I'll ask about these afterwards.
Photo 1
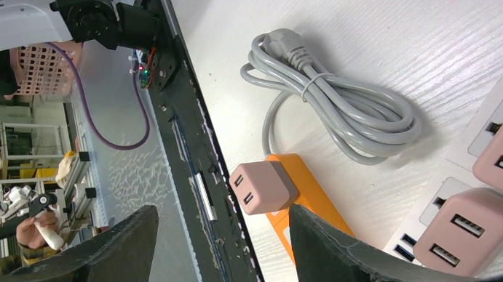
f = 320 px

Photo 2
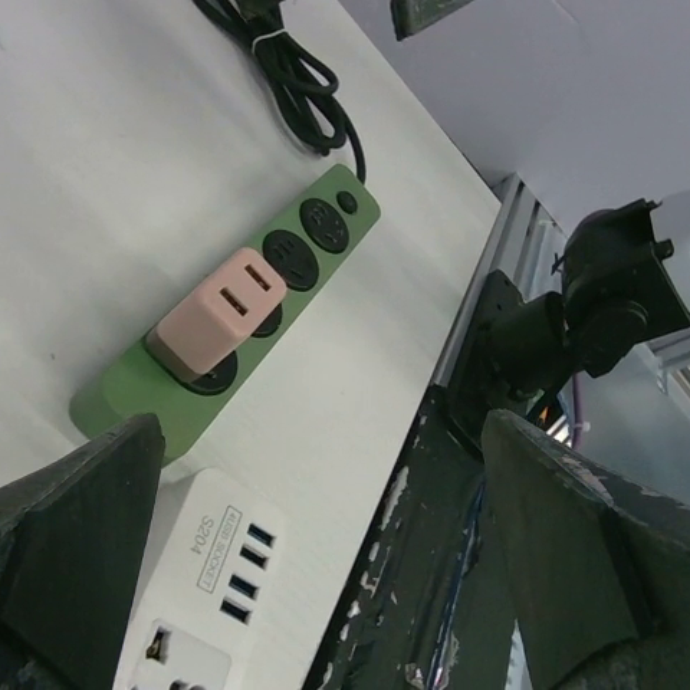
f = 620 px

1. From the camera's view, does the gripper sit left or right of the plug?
right
